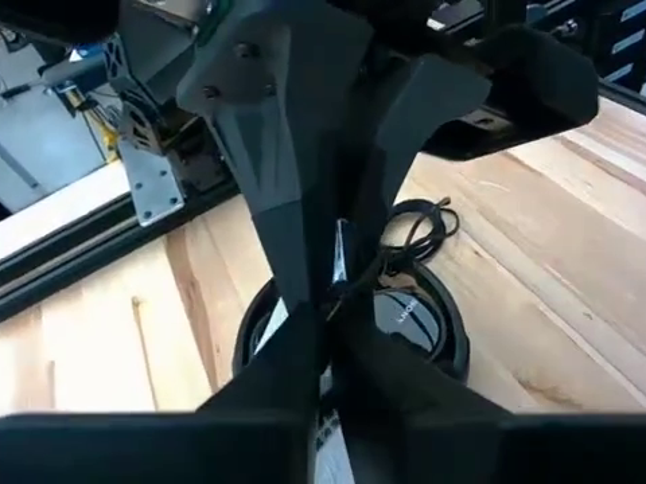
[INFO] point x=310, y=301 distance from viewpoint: 11.1 cm.
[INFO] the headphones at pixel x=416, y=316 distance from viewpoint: 30.7 cm.
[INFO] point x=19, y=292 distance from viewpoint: 42.0 cm.
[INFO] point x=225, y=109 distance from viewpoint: 13.0 cm.
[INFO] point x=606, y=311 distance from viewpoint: 30.5 cm.
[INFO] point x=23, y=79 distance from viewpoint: 348.5 cm.
